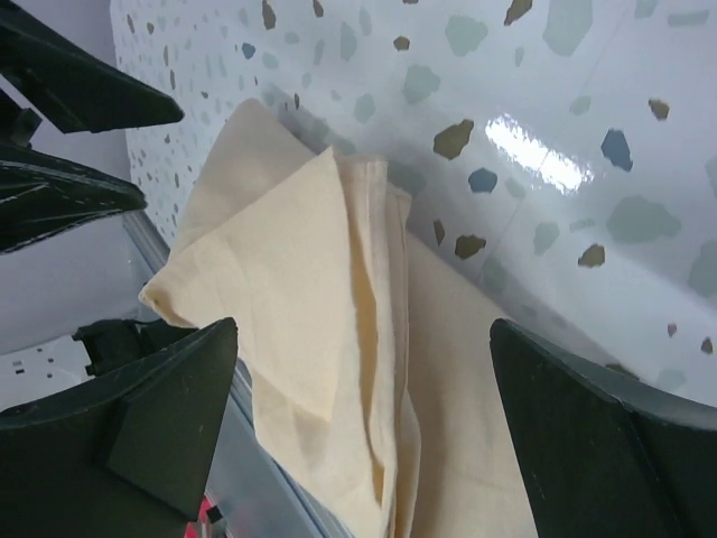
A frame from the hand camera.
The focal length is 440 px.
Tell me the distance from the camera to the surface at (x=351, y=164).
Approximately 198 mm
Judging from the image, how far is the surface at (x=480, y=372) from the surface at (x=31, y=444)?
Approximately 179 mm
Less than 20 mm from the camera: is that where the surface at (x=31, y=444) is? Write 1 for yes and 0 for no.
0
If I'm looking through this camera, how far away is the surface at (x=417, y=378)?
Approximately 215 mm
